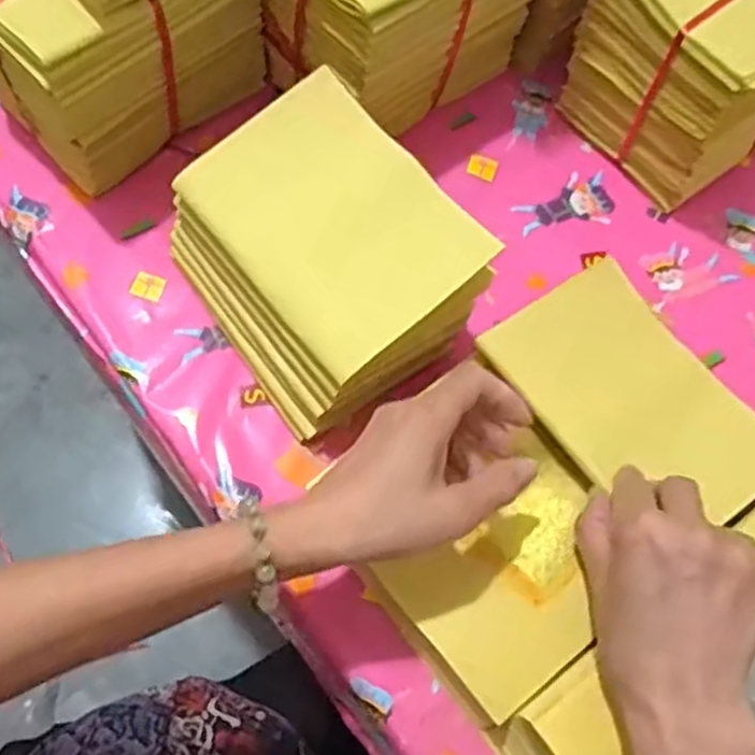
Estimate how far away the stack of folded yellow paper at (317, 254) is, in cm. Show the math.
Edges: (243, 125), (420, 371)
Physical size ≈ 18.1 cm
Size in the image = √((420 - 243)² + (371 - 125)²) = 303 px
Focal length ≈ 770 px
Distance = focal length × physical size / size in the image = 770 × 18.1 / 303 = 46.0 cm
